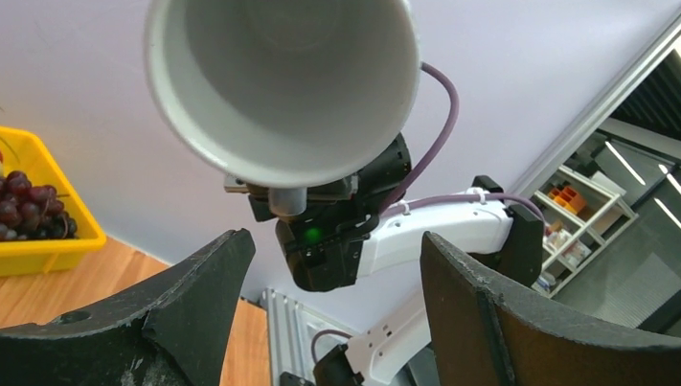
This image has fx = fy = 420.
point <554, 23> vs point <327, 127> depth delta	586 millimeters
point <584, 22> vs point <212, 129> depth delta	616 millimeters
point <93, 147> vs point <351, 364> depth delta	121 millimeters
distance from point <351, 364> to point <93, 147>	527 millimeters
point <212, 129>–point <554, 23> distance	782 millimeters
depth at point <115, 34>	604 millimeters
